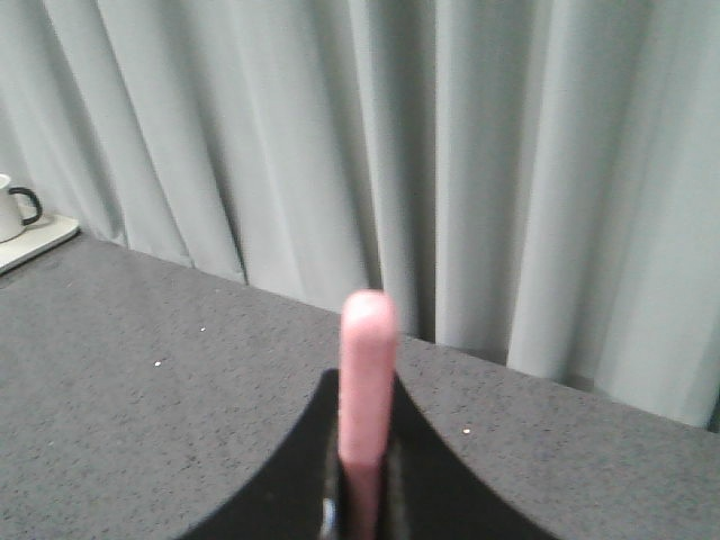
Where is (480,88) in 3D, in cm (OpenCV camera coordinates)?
(10.6, -14.3, 47.3)

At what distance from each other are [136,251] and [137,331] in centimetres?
20.9

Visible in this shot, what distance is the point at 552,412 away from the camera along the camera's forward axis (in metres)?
0.54

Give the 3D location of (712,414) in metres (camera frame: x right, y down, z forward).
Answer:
(0.330, 0.146, 0.517)

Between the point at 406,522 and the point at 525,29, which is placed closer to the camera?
the point at 406,522

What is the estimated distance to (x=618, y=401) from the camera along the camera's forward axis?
558 mm

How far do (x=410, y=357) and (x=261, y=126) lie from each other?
0.30m

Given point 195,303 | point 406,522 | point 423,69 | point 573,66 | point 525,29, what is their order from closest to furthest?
point 406,522
point 573,66
point 525,29
point 423,69
point 195,303

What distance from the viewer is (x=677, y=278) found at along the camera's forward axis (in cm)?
46.5

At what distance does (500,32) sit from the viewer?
447mm

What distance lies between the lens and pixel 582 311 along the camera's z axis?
0.55 meters

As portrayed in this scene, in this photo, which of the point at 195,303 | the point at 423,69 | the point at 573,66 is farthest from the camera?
the point at 195,303

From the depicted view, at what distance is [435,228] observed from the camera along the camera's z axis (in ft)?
1.98

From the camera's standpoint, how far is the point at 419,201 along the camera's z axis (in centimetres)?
58.2

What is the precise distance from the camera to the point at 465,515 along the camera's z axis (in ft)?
0.21

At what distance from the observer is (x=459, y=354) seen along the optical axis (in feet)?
2.02

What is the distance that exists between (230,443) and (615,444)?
355mm

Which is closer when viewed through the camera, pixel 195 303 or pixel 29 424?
pixel 29 424

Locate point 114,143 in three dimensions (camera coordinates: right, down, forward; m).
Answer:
(-0.315, -0.148, 0.726)

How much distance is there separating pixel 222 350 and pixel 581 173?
1.402ft

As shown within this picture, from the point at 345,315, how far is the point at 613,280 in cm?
51.1

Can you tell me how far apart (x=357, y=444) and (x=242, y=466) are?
0.47 metres

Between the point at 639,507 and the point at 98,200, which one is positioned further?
the point at 98,200
